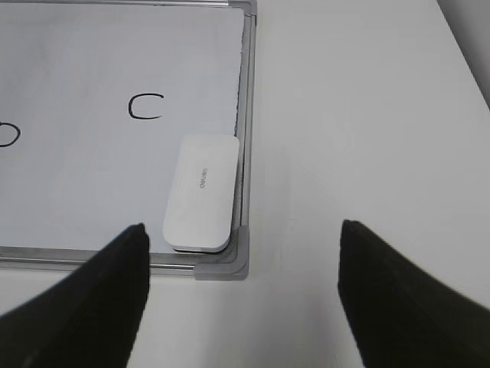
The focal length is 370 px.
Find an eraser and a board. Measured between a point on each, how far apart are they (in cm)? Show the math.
Eraser: at (202, 192), depth ≈ 35.3 cm
Board: at (76, 168), depth ≈ 40.3 cm
Gap across the image ≈ 14.1 cm
Depth gap = 40.3 - 35.3 = 5.0 cm
Distance = √(gap across the image² + depth gap²) = √(14.1² + 5.0²) = 15.0 cm
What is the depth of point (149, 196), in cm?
38.2
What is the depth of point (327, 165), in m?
0.414
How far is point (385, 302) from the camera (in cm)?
9.0
